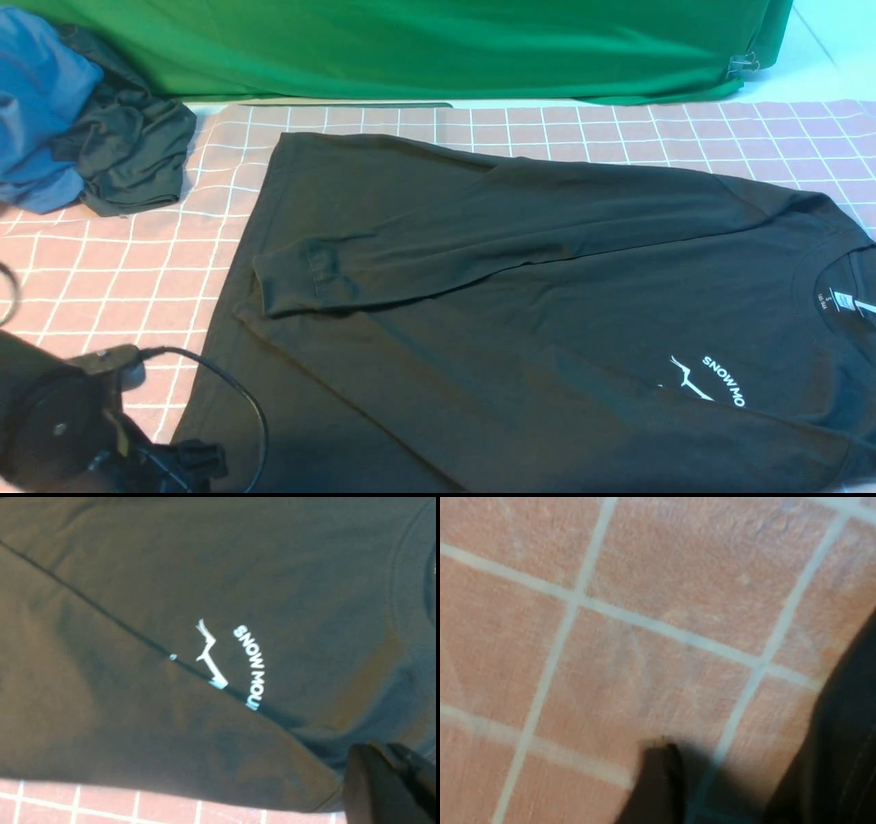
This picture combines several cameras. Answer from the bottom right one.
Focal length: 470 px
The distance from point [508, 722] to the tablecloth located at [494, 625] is 1.0 inches.
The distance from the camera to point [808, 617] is 4.5 inches.
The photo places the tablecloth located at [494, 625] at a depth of 4.4 inches.
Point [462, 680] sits 4.5 inches from the camera.
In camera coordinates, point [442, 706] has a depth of 4.6 inches.
